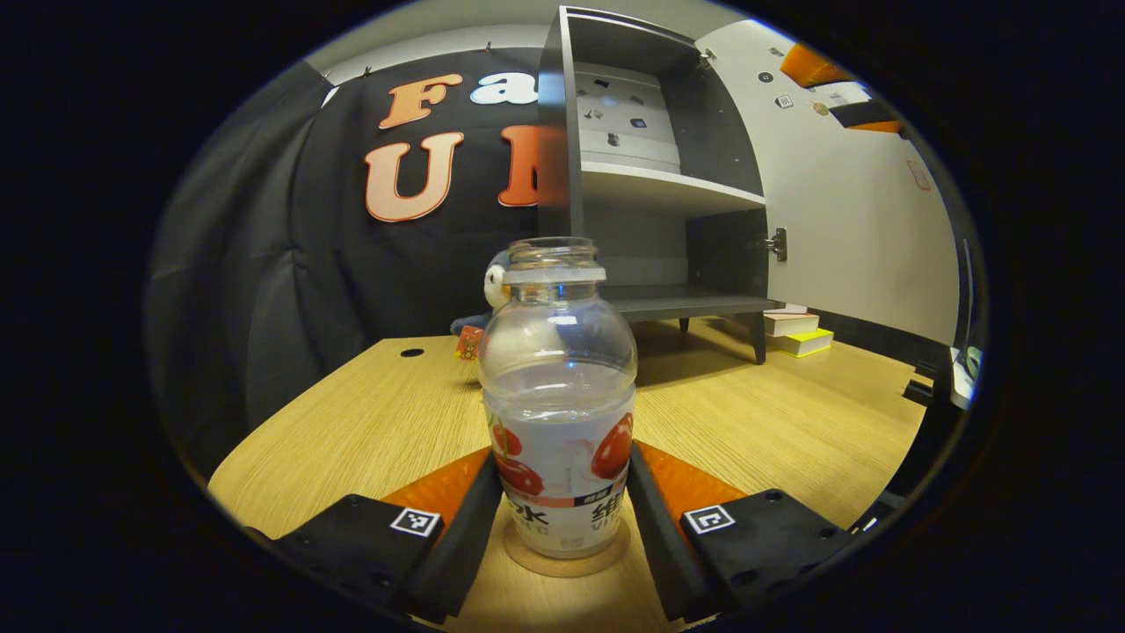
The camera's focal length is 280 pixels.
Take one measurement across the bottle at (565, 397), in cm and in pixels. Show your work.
Real span ≈ 5.7 cm
Opposite edges: (484, 397), (634, 397)
Span in pixels = 634 - 484 = 150 px
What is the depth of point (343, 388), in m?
0.376
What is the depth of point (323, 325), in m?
0.631
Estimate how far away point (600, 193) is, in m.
0.398
